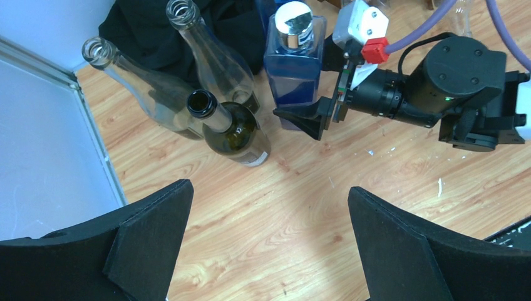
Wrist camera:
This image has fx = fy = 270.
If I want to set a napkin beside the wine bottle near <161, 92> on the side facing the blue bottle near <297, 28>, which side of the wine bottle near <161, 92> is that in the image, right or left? Right
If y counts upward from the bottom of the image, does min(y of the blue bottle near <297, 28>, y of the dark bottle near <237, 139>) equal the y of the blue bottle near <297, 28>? No
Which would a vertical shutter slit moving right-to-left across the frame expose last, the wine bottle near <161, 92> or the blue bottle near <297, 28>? The wine bottle
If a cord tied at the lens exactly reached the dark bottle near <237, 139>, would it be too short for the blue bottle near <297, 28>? No
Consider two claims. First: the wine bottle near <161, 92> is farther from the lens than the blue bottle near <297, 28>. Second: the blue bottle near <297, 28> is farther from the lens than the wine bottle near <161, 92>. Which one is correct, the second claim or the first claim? The first claim
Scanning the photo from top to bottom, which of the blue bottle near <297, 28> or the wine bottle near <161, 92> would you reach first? The blue bottle
